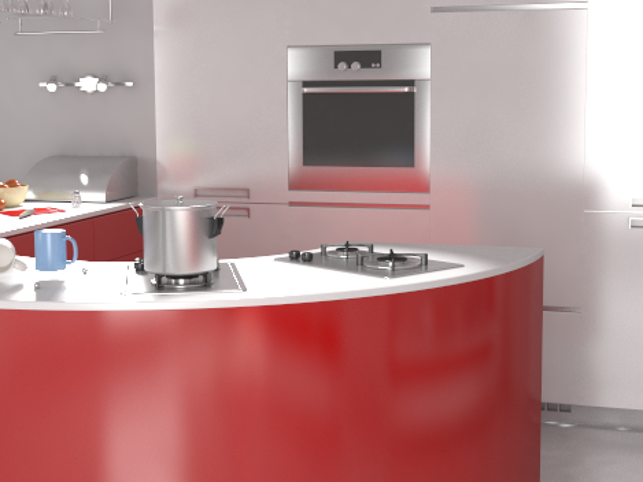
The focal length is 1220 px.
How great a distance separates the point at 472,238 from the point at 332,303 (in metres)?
2.09

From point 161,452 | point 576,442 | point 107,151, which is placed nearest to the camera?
point 161,452

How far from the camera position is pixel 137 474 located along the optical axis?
2811 mm

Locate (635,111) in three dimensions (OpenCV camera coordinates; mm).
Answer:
(1183, -489, 4635)

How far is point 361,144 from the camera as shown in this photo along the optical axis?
4.96 m

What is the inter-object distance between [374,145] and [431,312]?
199 cm

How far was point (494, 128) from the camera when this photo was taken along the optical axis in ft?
15.7

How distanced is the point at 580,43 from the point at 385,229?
106 cm

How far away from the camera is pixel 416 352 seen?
9.91 feet

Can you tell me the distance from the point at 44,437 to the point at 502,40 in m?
2.66

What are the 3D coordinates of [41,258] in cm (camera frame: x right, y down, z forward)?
(-71, 4, 307)

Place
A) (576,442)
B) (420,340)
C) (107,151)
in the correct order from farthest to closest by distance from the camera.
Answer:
(107,151) > (576,442) > (420,340)

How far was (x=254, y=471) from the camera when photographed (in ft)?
9.37

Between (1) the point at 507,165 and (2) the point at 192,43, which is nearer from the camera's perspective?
(1) the point at 507,165

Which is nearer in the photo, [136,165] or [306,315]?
[306,315]

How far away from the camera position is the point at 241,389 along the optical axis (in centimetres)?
282

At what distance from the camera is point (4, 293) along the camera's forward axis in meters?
2.87

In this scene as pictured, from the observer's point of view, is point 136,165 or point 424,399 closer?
point 424,399

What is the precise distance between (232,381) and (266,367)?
0.28 ft

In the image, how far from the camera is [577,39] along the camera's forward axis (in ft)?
15.3

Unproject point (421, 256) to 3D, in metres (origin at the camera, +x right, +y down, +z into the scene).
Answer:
(0.26, 0.04, 3.23)

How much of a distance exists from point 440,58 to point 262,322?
228 cm

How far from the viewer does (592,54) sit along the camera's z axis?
15.3 feet
